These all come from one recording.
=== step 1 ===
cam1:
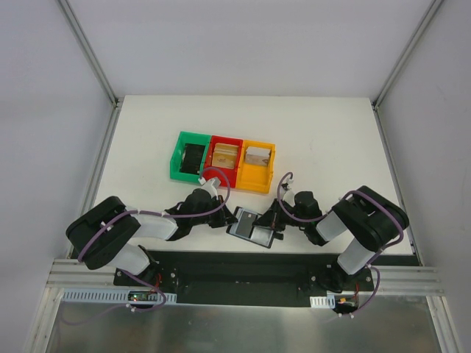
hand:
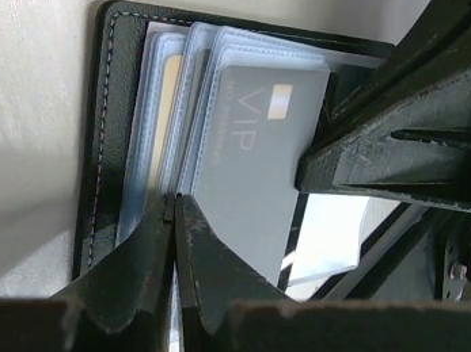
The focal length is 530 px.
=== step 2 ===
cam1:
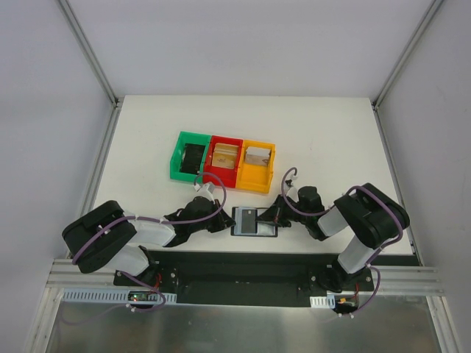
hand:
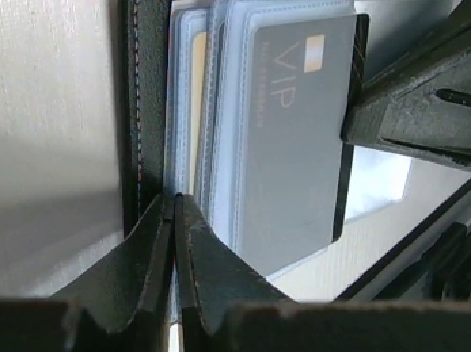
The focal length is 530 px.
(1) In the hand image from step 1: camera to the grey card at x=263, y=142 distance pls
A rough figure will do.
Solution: Around 7 in.
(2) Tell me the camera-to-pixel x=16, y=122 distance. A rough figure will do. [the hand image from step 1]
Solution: Around 5 in.
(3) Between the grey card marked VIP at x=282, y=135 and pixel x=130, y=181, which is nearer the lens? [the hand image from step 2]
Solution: Pixel x=130, y=181 is the nearer one.
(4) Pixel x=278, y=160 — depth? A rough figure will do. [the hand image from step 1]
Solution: That's 7 in.
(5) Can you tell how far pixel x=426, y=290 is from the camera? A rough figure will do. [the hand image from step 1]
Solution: About 15 in from the camera.
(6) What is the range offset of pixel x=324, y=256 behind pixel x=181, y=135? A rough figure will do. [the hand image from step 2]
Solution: Roughly 4 in farther from the camera.
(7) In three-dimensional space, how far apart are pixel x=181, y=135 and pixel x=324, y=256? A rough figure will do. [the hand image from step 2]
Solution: About 5 in, straight-line.
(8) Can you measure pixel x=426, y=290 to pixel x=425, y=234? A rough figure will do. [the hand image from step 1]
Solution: I get 2 in.
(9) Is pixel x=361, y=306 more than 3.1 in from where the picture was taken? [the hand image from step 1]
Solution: No
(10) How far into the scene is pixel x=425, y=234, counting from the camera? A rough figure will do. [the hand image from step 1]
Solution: Pixel x=425, y=234 sits about 14 in away.
